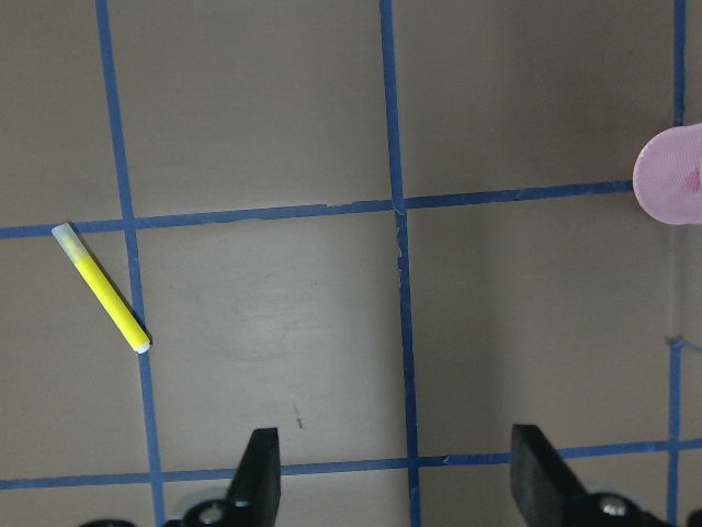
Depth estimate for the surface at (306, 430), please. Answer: 0.471 m.
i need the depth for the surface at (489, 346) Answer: 0.460 m.
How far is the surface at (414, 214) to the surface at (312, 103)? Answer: 0.129 m.
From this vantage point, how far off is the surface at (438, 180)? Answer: 0.442 m.
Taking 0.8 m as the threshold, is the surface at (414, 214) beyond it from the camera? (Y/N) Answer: N.
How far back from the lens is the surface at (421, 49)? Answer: 0.429 m.
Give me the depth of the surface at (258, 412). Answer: 0.470 m.
